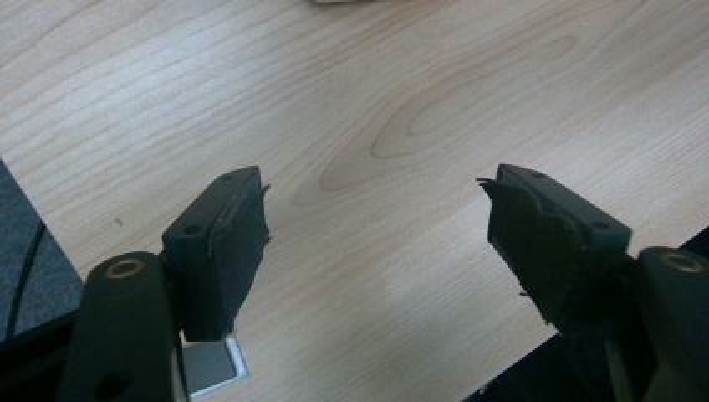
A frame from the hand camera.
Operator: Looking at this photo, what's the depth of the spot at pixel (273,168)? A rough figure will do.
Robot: 18 cm
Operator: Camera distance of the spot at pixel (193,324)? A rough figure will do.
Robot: 8 cm
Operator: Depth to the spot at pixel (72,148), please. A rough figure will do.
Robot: 17 cm
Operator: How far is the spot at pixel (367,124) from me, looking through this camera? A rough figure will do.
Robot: 19 cm
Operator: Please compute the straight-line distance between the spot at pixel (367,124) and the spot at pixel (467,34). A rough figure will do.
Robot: 7 cm
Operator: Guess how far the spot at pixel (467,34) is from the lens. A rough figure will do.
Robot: 19 cm
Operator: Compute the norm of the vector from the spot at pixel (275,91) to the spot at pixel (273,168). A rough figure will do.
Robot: 4 cm
